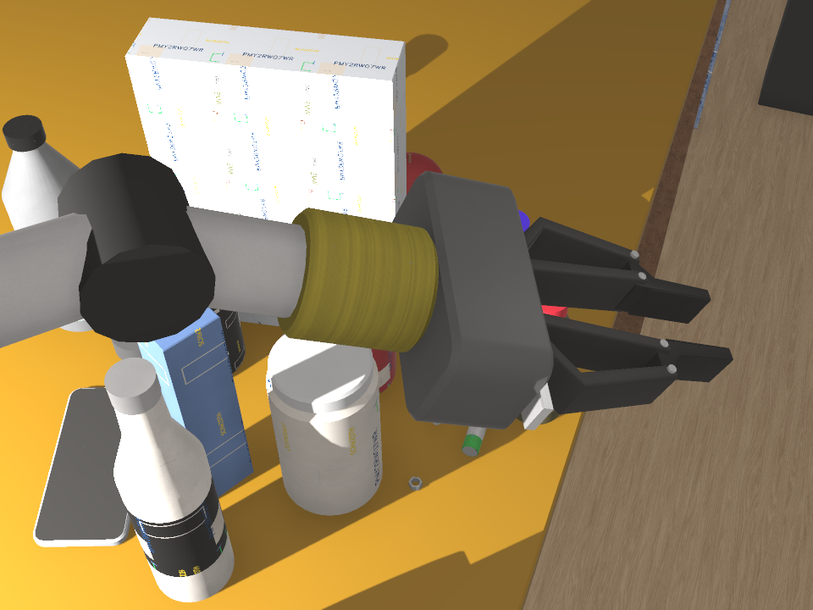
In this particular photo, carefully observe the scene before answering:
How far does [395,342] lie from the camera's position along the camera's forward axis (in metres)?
0.46

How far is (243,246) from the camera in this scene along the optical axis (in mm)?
426

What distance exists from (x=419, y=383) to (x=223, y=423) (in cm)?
32.6

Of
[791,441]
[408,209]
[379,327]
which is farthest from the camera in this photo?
[791,441]

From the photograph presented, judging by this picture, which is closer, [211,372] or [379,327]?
[379,327]

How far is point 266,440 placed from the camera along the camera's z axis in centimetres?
83.4

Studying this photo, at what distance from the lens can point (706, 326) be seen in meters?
2.13

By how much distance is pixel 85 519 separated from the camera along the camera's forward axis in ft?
2.54

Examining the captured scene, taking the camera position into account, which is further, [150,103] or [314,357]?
[150,103]

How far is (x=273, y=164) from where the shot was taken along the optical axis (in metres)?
0.77

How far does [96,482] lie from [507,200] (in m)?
0.47

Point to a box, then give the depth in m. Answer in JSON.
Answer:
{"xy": [204, 395], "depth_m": 0.708}

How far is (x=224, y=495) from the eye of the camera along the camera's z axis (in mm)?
799

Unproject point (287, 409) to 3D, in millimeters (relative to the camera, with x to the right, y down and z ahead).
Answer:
(-82, 72, 692)

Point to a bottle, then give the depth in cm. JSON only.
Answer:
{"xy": [168, 488], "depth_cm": 63.2}

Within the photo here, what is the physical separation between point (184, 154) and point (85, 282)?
404 millimetres

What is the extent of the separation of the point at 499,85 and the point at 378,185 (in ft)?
1.47

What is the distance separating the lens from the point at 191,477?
641 millimetres

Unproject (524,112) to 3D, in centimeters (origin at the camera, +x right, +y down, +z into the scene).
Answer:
(13.3, -21.8, 113.0)
